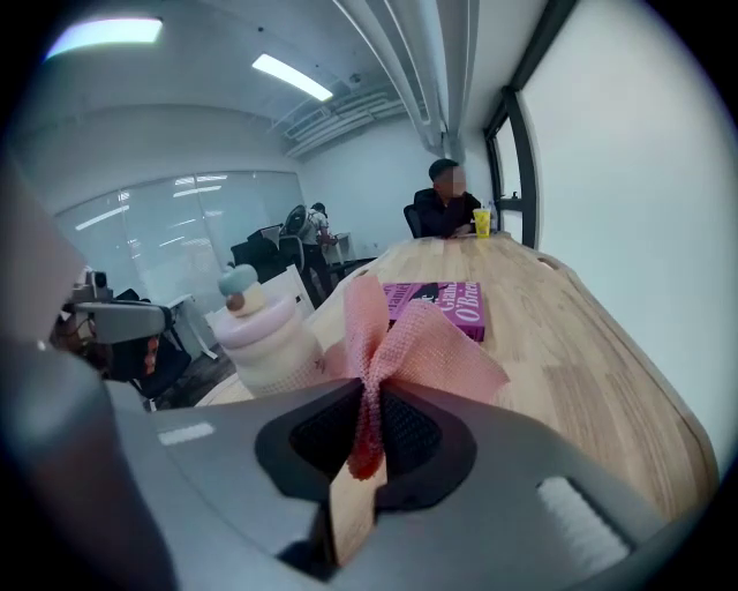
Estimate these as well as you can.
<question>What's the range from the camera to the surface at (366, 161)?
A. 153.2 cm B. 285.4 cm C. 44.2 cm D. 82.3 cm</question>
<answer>B</answer>
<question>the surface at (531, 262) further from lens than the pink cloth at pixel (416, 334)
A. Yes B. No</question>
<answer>A</answer>
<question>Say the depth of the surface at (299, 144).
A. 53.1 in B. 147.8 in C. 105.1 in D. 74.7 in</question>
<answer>C</answer>
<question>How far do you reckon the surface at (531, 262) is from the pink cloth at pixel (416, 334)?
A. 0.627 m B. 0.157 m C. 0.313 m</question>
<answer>A</answer>
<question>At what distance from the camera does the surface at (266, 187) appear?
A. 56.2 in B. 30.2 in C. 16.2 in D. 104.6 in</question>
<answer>D</answer>
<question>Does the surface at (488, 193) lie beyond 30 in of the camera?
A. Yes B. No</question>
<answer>A</answer>
